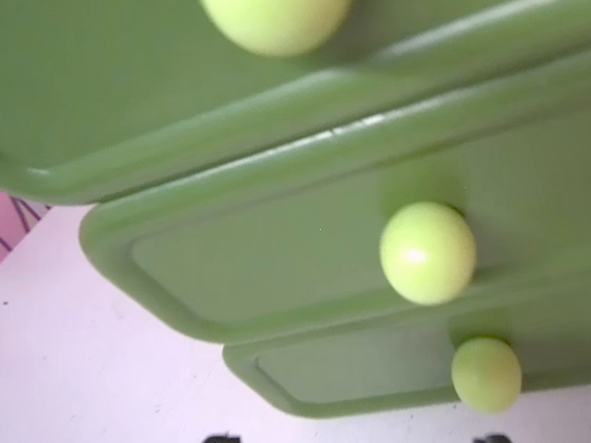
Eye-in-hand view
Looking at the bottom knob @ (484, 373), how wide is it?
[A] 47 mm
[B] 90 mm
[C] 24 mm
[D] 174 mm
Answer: C
